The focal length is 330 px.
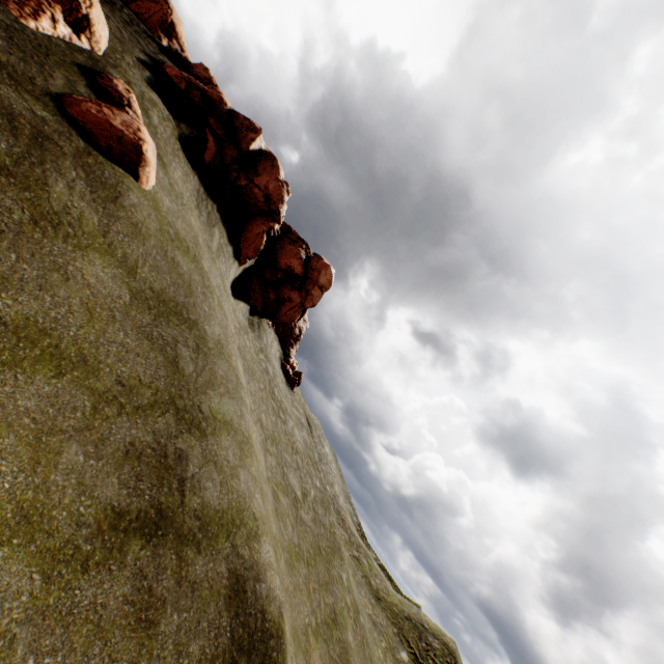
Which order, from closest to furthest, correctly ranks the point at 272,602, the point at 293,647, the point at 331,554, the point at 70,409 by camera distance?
the point at 70,409 < the point at 272,602 < the point at 293,647 < the point at 331,554

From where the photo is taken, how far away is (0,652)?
4.98 meters

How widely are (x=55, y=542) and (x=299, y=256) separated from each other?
26.6 m

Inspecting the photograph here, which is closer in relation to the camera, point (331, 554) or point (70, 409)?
point (70, 409)

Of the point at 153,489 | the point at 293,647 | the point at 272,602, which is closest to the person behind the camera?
the point at 153,489

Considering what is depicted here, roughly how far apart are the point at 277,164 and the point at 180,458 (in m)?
20.2

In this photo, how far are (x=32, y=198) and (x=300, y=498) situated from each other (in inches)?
777

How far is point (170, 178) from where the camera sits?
14609 millimetres

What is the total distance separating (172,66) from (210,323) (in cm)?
1574

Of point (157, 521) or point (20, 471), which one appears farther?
point (157, 521)

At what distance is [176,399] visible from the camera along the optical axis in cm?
1059

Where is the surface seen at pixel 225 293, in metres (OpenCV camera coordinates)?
(-6.03, -2.20, 18.81)

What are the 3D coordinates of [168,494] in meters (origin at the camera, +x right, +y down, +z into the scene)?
(-4.33, 4.31, 8.80)

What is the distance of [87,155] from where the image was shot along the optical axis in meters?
9.68

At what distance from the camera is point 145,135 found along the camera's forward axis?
1194 centimetres

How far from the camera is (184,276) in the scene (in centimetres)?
1296

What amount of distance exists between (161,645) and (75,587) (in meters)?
2.49

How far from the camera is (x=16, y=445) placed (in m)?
6.14

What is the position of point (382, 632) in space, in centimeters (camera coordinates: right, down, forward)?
(445, 2653, 2933)

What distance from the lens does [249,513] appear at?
11602mm

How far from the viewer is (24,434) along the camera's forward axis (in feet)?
20.8

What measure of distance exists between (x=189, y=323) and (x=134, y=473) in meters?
5.68

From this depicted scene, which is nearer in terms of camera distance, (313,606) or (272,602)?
(272,602)
